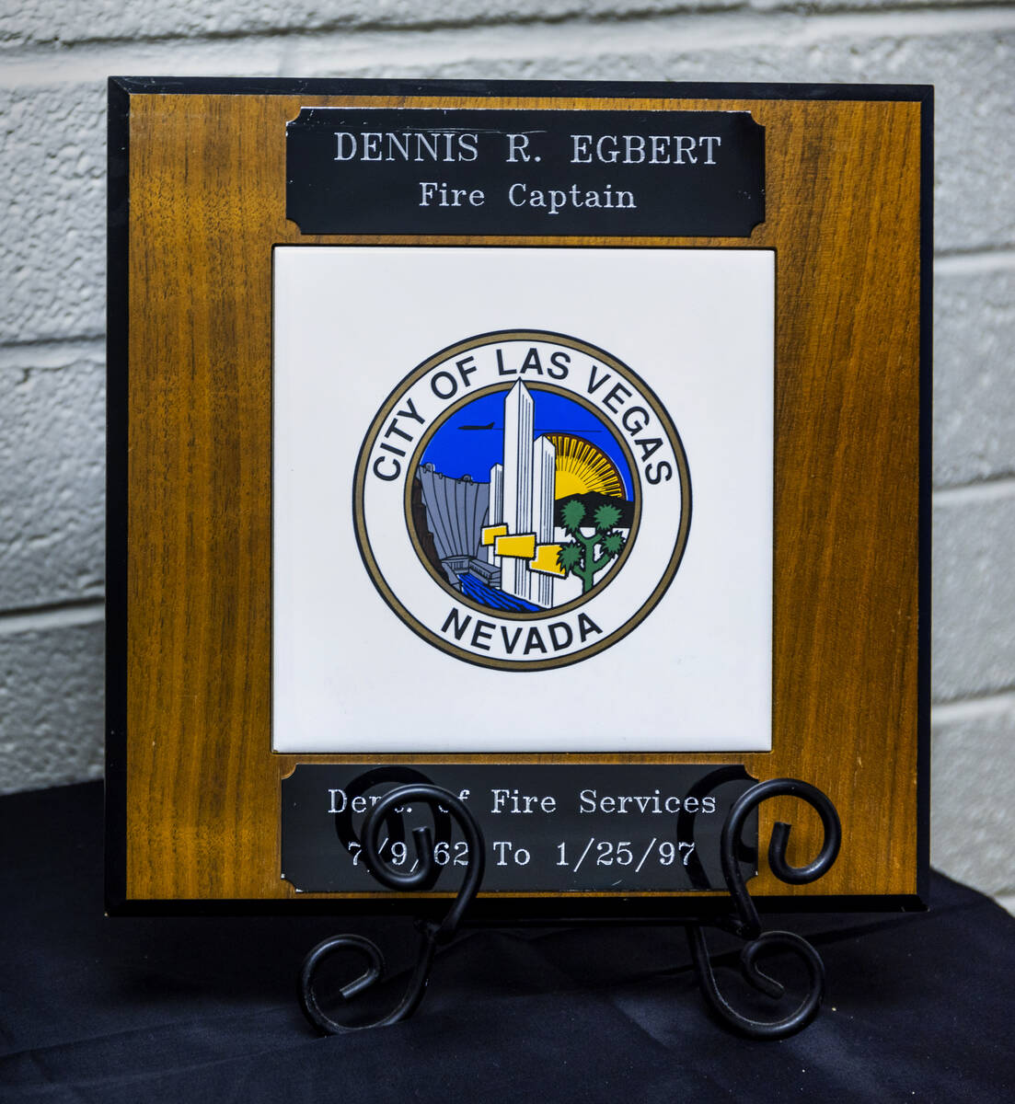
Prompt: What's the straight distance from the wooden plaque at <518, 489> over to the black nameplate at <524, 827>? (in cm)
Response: Around 10.2 centimetres, point to point.

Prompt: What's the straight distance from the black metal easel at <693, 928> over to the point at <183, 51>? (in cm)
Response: Around 39.1 centimetres, point to point.

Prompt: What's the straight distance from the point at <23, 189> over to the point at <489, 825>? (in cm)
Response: Around 32.8 centimetres, point to point.

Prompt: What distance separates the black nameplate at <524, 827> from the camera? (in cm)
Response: 47.1 centimetres or so.

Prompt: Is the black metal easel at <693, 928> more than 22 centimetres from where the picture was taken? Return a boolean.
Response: True

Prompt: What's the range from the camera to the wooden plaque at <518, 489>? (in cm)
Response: It's 47.2 centimetres away.

